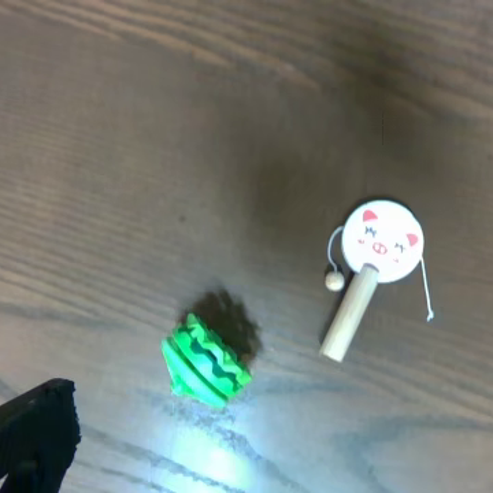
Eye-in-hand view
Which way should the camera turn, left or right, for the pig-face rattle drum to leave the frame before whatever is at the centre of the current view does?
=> left
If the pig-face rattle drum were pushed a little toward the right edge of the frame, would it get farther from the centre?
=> yes
